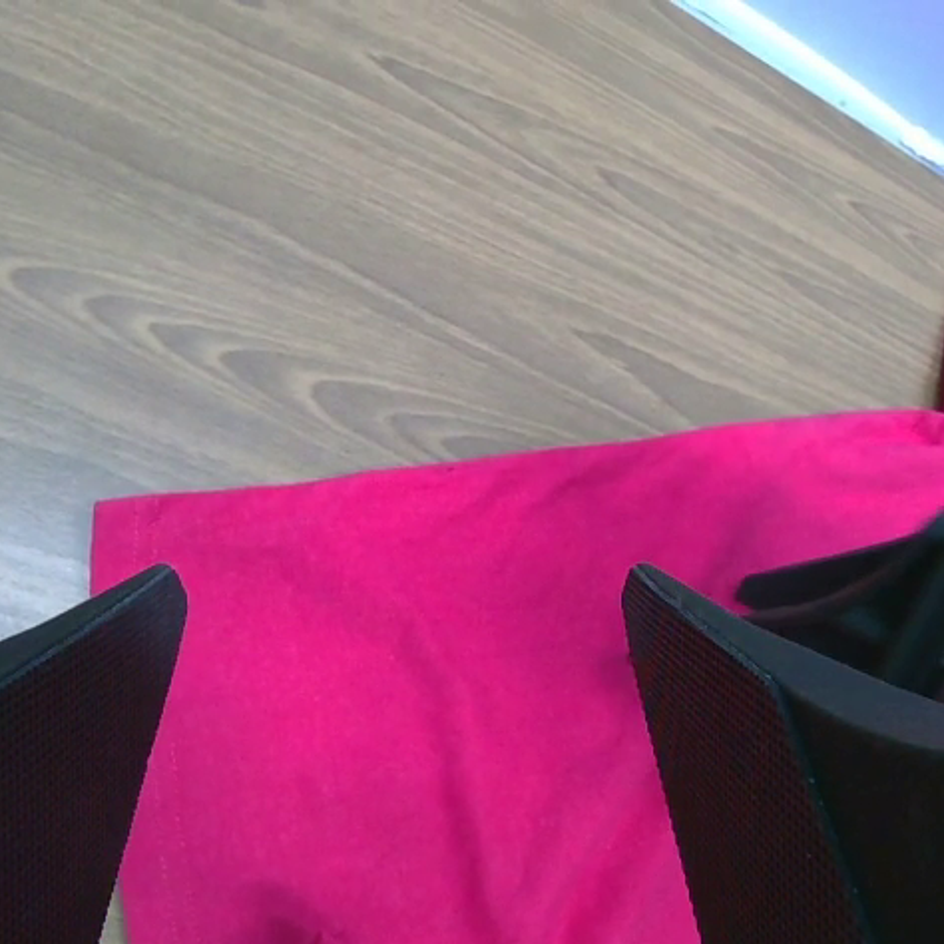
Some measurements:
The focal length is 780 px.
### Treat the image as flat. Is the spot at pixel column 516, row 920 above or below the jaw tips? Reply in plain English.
The spot at pixel column 516, row 920 appears below the jaw tips in the image.

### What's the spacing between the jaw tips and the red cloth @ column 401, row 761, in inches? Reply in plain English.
Right now, the red cloth @ column 401, row 761 is 5.9 inches from the gripper tips.

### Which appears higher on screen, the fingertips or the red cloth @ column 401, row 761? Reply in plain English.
In the image, the fingertips appear higher than the red cloth @ column 401, row 761.

